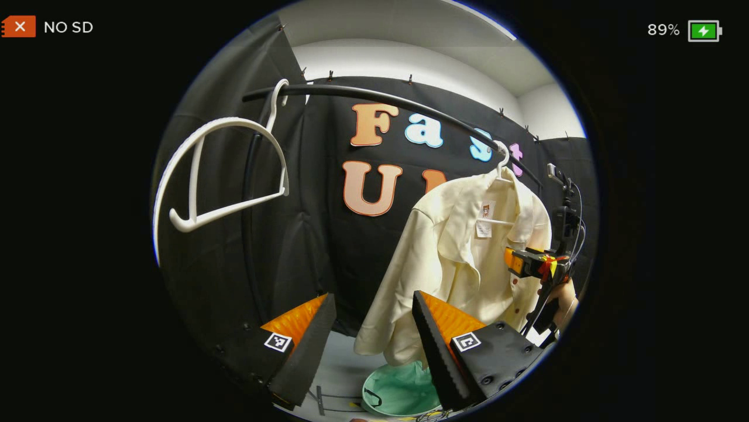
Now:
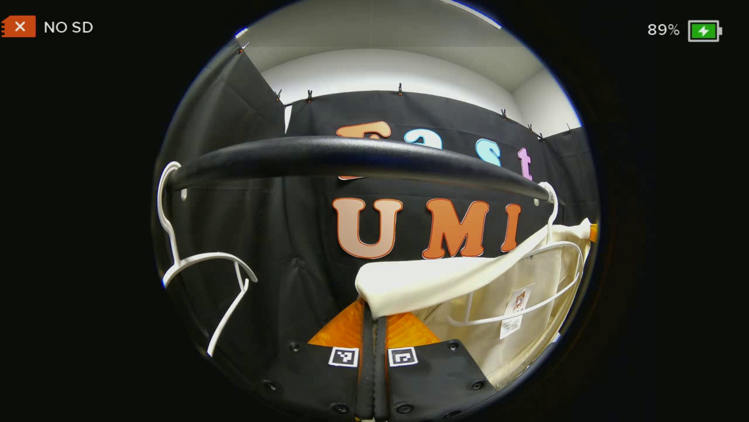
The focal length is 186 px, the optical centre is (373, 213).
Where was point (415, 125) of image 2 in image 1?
[419, 110]
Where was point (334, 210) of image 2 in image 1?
[343, 171]
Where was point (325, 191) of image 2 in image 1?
[336, 154]
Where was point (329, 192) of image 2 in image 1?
[340, 156]
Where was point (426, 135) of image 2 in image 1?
[428, 119]
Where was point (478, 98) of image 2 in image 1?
[483, 97]
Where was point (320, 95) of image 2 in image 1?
[340, 76]
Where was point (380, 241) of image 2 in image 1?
[380, 200]
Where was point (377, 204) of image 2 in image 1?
[381, 168]
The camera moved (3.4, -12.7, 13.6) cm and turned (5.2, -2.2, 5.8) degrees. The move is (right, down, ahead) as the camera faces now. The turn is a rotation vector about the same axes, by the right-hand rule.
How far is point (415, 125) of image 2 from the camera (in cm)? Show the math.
In image 1: (419, 110)
Lens distortion: too large to triangulate
Depth ≈ 80.7 cm
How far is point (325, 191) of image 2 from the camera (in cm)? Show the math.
In image 1: (336, 154)
Lens distortion: too large to triangulate
Depth ≈ 82.2 cm
